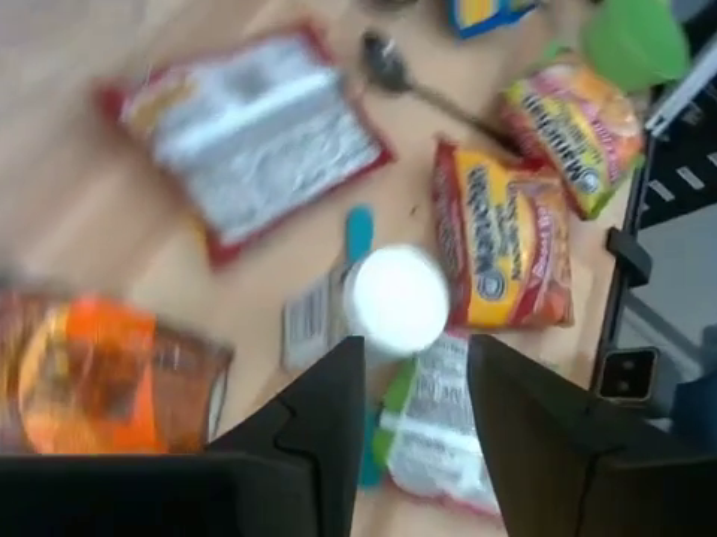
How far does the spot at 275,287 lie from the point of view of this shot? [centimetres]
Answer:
29.3 centimetres
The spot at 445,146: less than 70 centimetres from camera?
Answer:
yes
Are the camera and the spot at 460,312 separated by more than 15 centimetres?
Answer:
yes
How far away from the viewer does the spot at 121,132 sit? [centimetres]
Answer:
28.0 centimetres
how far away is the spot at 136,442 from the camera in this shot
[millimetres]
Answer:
221 millimetres
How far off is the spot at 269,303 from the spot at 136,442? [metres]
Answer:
0.101 metres
